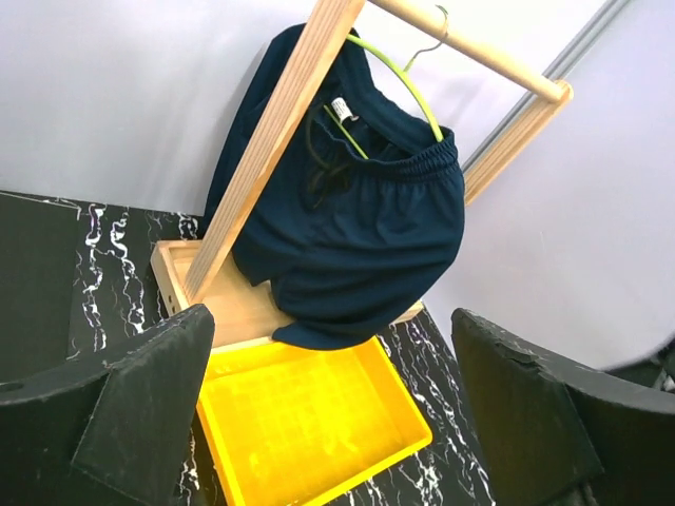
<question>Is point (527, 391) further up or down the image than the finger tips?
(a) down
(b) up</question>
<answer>a</answer>
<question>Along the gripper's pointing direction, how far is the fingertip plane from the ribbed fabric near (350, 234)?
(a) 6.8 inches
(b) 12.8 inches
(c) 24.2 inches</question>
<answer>b</answer>
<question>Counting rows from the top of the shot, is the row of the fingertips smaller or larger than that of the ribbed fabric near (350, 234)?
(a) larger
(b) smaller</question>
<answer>a</answer>
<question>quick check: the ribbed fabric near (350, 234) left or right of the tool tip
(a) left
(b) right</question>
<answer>b</answer>
